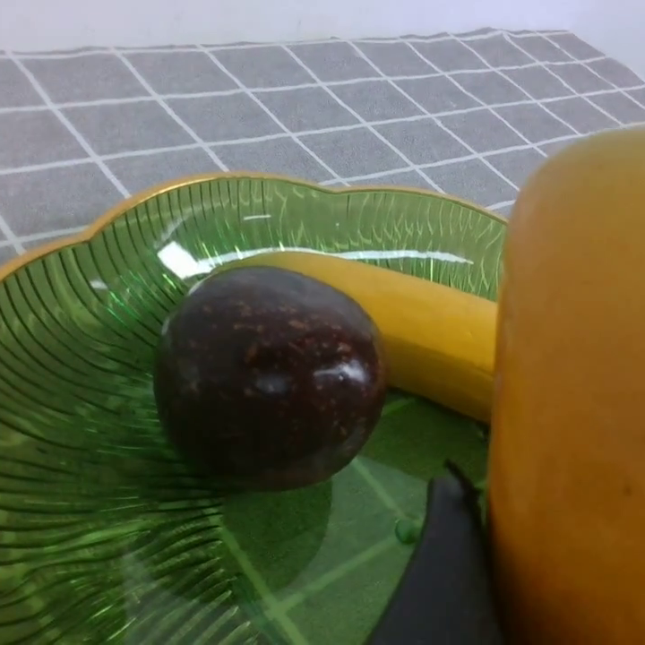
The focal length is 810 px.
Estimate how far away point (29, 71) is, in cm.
36.9
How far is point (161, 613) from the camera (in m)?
0.19
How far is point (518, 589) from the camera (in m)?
0.09
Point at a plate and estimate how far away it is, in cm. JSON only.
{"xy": [15, 349], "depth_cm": 20.3}
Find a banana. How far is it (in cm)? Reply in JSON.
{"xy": [428, 318], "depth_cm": 26.1}
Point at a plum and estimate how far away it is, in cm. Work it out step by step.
Location: (267, 376)
Endpoints: (157, 349), (380, 411)
Size in the image = √((380 − 157)² + (411 − 349)²) = 231 px
Real size ≈ 6.0 cm
Distance = focal length × real size ÷ size in the image = 810 × 6.0 ÷ 231 = 21.0 cm
